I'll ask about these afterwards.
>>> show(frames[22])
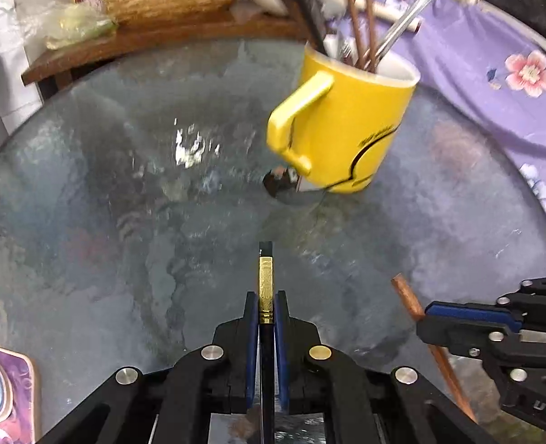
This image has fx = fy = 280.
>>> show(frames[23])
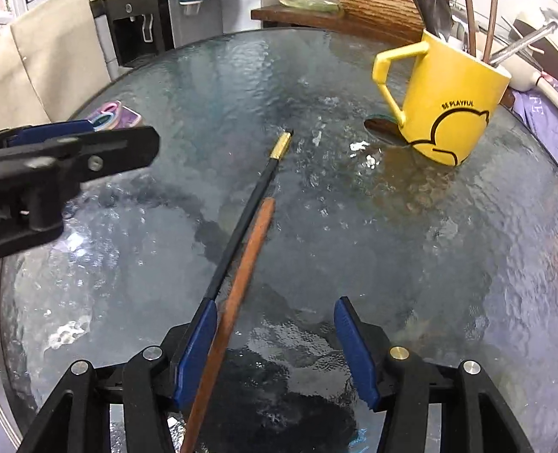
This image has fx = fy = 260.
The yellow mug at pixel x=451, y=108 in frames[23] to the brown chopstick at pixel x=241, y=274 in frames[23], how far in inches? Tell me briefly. They're about 7.7 inches apart.
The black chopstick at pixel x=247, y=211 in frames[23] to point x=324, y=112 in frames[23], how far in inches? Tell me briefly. About 5.4 inches.
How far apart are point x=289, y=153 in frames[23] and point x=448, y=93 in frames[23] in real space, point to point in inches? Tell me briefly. Best guess: 5.5 inches.
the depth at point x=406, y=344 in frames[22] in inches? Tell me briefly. 6.1 inches.
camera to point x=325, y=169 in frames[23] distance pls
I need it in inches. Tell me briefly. 7.4 inches from the camera.
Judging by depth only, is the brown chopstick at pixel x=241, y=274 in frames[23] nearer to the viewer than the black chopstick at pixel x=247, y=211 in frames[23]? yep
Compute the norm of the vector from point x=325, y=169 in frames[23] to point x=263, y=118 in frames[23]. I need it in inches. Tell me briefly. About 3.2 inches.
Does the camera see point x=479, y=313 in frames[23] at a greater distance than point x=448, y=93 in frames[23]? nope
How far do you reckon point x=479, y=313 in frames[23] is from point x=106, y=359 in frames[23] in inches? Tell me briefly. That's roughly 9.0 inches.
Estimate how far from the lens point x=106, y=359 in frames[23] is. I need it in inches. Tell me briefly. The depth is 4.2 inches.
